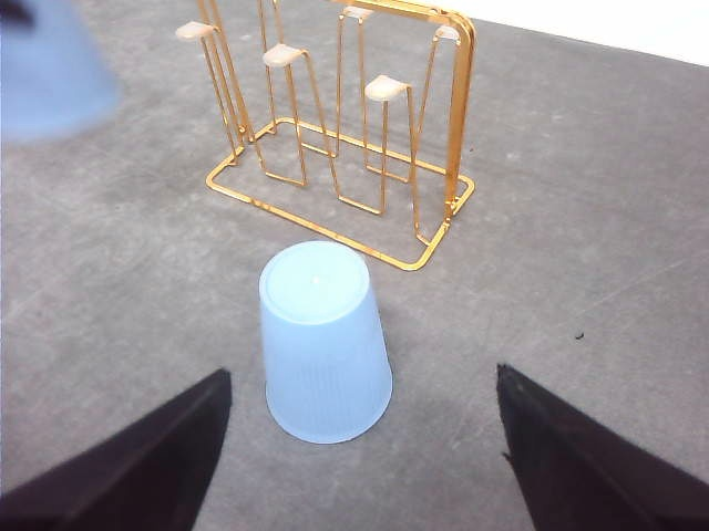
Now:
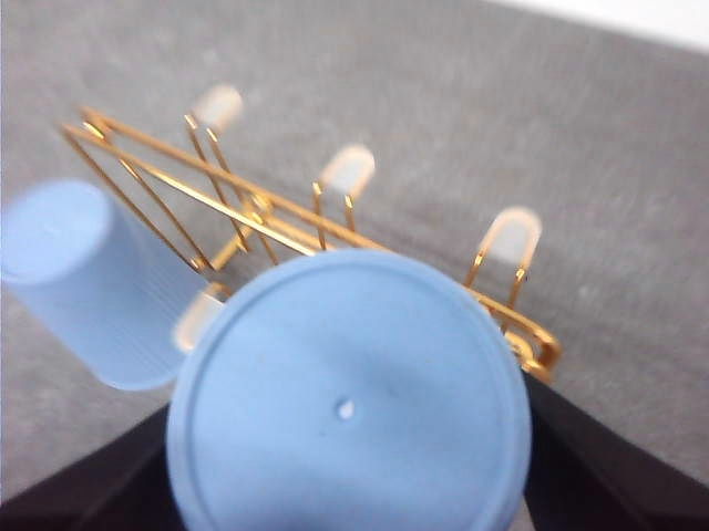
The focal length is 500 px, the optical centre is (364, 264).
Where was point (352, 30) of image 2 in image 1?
[351, 29]
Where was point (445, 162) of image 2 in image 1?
[416, 93]
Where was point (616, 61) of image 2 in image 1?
[533, 48]
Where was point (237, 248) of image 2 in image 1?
[268, 130]
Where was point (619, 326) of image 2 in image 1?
[532, 171]
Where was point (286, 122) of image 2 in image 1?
[303, 72]
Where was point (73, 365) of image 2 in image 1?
[144, 191]
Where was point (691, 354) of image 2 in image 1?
[580, 184]
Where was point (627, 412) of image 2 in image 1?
[537, 210]
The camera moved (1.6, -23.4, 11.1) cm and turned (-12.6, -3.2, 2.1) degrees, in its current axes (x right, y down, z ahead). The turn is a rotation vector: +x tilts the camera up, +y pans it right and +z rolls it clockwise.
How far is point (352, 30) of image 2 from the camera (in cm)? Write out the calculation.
In image 1: (351, 29)
Lens distortion: small
Corrected for the turn = (351, 29) rotated by (12.6, 3.2, -2.1) degrees = (367, -123)
Parallax in y = -123 - 30 = -153 px
Pixels from centre = -123 - 264 = -387 px
Depth = (focal length * move down - pixels from centre * move ahead) / parallax = (500 * (-23.4) - (-387) * 11.1) / (-153) = (-11700 - (-4295.7)) / (-153) = -7404.3 / (-153) = 48.4 cm
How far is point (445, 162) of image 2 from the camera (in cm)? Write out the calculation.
In image 1: (416, 93)
Lens distortion: small
Corrected for the turn = (416, 93) rotated by (12.6, 3.2, -2.1) degrees = (443, -47)
Parallax in y = -47 - 162 = -209 px
Pixels from centre = -47 - 264 = -311 px
Depth = (focal length * move down - pixels from centre * move ahead) / parallax = (500 * (-23.4) - (-311) * 11.1) / (-209) = (-11700 - (-3452.1)) / (-209) = -8247.9 / (-209) = 39.5 cm
